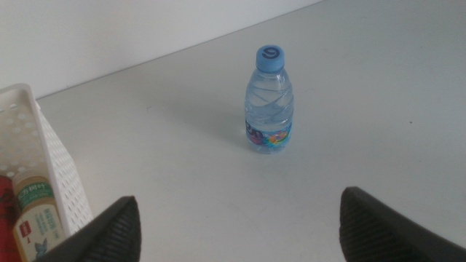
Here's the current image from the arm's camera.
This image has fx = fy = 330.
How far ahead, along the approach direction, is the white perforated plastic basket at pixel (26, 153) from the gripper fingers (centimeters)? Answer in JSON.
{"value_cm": 28.7}

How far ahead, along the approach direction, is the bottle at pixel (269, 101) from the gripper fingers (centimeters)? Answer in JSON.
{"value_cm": 27.7}

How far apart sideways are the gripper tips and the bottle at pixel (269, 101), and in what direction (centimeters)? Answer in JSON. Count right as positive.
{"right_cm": 4.0}

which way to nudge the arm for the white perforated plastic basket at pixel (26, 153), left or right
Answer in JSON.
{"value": "left"}

